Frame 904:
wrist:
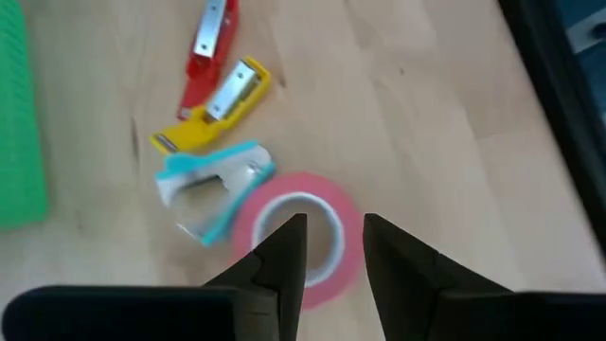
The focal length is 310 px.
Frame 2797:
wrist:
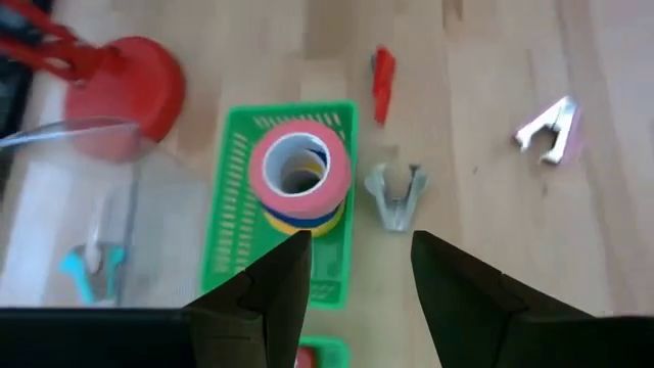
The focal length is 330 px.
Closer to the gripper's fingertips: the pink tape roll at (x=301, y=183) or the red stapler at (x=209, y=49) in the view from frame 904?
the pink tape roll
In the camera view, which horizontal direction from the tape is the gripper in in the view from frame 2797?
right
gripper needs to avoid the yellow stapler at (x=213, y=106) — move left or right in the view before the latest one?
right
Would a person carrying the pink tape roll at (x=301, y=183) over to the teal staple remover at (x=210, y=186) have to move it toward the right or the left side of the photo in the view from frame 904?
left
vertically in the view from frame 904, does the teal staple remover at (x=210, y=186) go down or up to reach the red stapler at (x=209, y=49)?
up
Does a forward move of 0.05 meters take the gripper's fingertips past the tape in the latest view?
no
